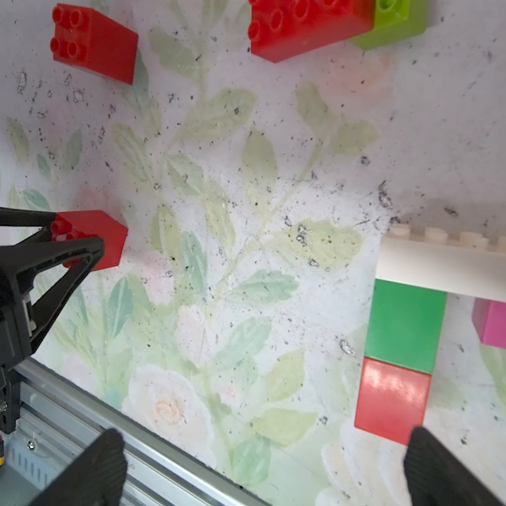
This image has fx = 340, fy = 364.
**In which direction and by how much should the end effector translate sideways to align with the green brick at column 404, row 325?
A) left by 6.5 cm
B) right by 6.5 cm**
B

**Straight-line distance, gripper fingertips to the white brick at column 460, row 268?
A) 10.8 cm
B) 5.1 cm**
A

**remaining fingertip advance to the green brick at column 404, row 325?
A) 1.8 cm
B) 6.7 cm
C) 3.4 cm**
B

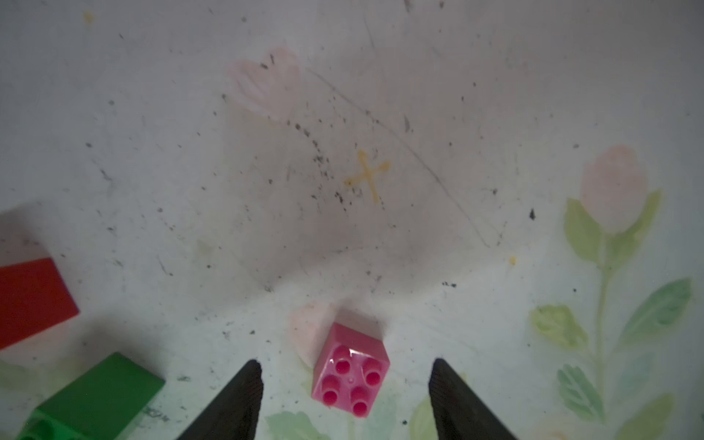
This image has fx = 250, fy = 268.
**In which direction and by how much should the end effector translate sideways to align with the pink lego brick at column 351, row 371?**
Right by 0.2 cm.

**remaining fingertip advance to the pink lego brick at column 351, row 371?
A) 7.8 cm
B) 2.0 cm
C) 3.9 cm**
B

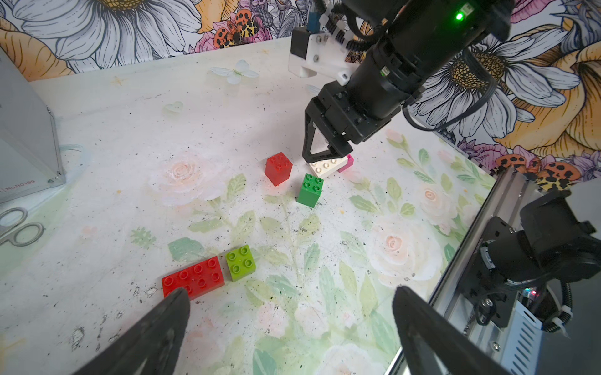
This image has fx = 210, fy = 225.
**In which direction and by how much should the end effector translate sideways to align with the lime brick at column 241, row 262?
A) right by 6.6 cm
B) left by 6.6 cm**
B

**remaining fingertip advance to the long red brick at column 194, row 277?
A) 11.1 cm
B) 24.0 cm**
A

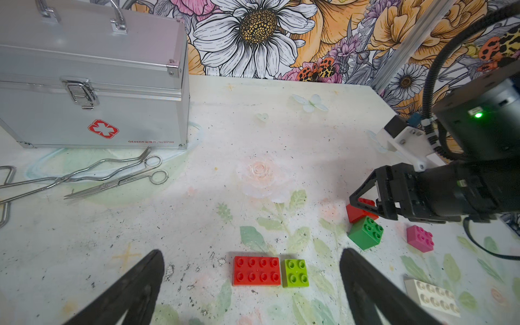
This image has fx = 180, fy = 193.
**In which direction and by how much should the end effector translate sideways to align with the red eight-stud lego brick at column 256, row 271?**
Right by 0.3 cm.

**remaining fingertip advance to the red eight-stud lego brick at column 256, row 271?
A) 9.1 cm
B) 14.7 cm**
A

